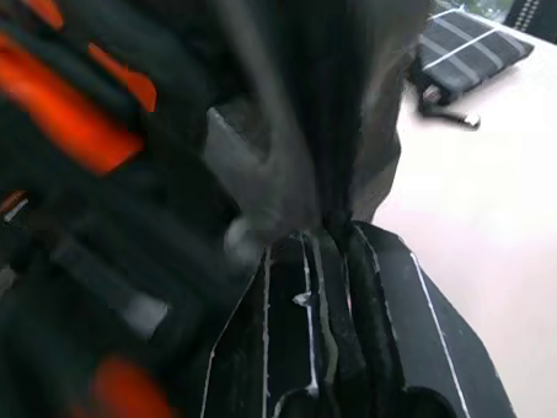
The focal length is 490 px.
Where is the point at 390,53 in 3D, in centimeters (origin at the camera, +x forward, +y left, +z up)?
(7.0, -1.6, 2.3)

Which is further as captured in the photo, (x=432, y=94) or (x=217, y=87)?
(x=432, y=94)

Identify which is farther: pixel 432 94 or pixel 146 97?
pixel 432 94

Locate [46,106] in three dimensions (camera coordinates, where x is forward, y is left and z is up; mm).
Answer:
(160, 77, 34)

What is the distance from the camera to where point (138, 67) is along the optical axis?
4.14 inches

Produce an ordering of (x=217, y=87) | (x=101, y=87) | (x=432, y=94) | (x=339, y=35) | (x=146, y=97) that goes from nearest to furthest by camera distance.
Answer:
(x=339, y=35), (x=217, y=87), (x=146, y=97), (x=101, y=87), (x=432, y=94)

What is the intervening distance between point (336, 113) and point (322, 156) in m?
0.01

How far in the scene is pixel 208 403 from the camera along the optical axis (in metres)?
0.06

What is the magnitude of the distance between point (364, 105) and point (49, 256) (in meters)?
0.14

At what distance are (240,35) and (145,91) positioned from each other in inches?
2.04

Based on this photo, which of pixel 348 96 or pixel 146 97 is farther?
pixel 146 97

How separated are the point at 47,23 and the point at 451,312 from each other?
0.13 meters

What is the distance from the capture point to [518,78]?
38.6cm

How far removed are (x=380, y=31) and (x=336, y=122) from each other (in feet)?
0.05

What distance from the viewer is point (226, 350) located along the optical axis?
0.07 m

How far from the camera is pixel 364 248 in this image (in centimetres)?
7.7

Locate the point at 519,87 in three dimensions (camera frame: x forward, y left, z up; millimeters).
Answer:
(376, -190, 95)

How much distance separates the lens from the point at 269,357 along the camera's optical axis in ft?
0.20

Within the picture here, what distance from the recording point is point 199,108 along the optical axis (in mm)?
98

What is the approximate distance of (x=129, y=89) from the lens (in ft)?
0.41

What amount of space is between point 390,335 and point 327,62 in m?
0.04

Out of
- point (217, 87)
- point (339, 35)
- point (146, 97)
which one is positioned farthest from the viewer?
point (146, 97)

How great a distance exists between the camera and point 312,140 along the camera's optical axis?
0.08 metres
